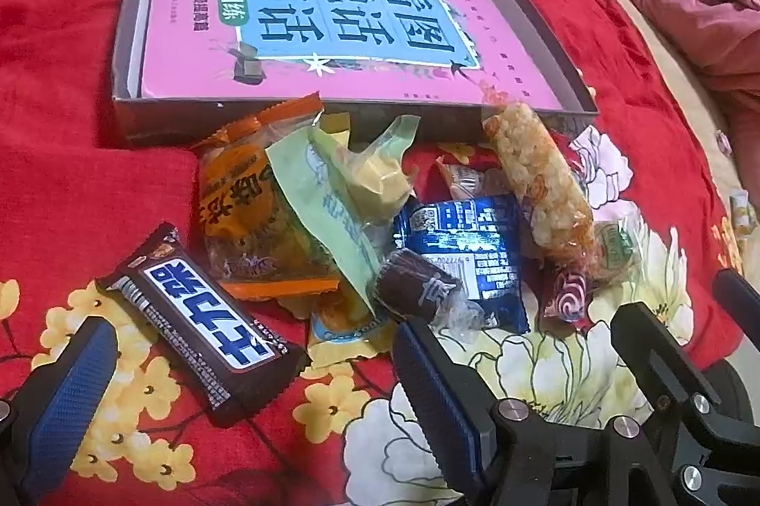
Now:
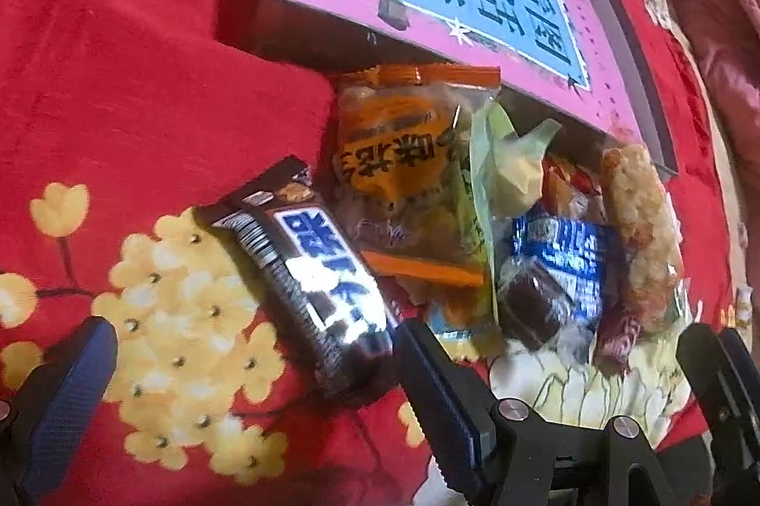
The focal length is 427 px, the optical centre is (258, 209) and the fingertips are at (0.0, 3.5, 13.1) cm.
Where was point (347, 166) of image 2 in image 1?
[202, 219]
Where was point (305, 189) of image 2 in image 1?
[169, 246]
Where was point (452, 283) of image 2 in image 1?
[313, 293]
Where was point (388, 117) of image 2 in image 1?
[226, 169]
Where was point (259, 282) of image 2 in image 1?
[148, 326]
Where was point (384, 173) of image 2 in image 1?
[226, 217]
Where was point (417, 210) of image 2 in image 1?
[265, 240]
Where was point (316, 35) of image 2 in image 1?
[164, 121]
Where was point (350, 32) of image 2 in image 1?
[193, 108]
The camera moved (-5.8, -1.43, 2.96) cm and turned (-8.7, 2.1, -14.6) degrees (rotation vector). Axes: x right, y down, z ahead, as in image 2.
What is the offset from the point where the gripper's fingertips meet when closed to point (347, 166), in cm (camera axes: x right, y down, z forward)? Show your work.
Match in image 1: (202, 219)
Lens distortion: small
With the camera's turn undone = (202, 219) rotated by (8.7, -2.1, 14.6) degrees = (193, 138)
Disparity in x = 193 - 347 = -154 px
Pixels from centre = 193 - 258 = -65 px
Depth = (focal length * move right - pixels from centre * move ahead) / disparity = (427 * (-5.8) - (-65) * 2.96) / (-154) = (-2476.6 - (-192.4)) / (-154) = -2284.2 / (-154) = 14.8 cm
Right of the camera = (x - centre x) * depth / focal length = (347 - 258) * 14.8 / 427 = 3.1 cm
Down from the camera = (y - centre y) * depth / focal length = (166 - 209) * 14.8 / 427 = -1.5 cm
From the fingertips = (right, down, depth) - fingertips = (3.1, -1.5, 14.8) - (0.0, 3.5, 13.1) = (3.1, -5.0, 1.7) cm
Between the fingers? no
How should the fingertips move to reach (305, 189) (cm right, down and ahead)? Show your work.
Match in image 1: (169, 246)
Lens distortion: small
With the camera's turn undone = (169, 246) rotated by (8.7, -2.1, 14.6) degrees = (154, 156)
Disparity in x = 154 - 305 = -151 px
Pixels from centre = 154 - 258 = -104 px
Depth = (focal length * move right - pixels from centre * move ahead) / disparity = (427 * (-5.8) - (-104) * 2.96) / (-151) = (-2476.6 - (-307.84)) / (-151) = -2168.76 / (-151) = 14.4 cm
Right of the camera = (x - centre x) * depth / focal length = (305 - 258) * 14.4 / 427 = 1.6 cm
Down from the camera = (y - centre y) * depth / focal length = (189 - 209) * 14.4 / 427 = -0.7 cm
From the fingertips = (right, down, depth) - fingertips = (1.6, -0.7, 14.4) - (0.0, 3.5, 13.1) = (1.6, -4.2, 1.3) cm
Between the fingers? no
